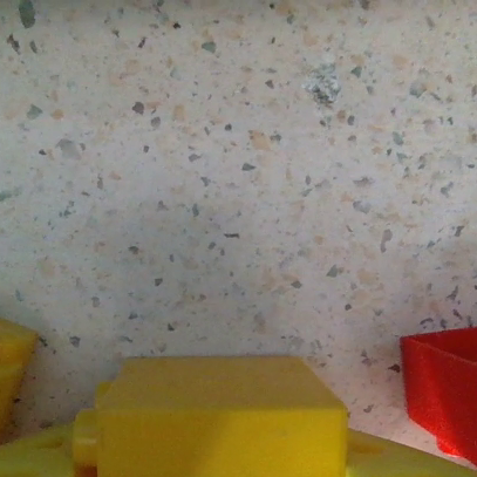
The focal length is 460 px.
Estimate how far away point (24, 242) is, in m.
0.096
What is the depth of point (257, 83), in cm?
9.7
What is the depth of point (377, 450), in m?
0.076
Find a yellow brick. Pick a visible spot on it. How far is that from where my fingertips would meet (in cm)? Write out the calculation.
Where the fingertips would meet: at (208, 448), depth ≈ 9.3 cm
Yellow brick: at (222, 450), depth ≈ 7.0 cm
Ahead = object depth - fingertip depth = 7.0 - 9.3 = -2.3 cm
Right of the fingertips ≈ 0.2 cm
Down from the fingertips ≈ -0.8 cm
Total distance = √(ahead² + right² + down²) = √((-2.3)² + 0.2² + (-0.8)²) = 2.4 cm
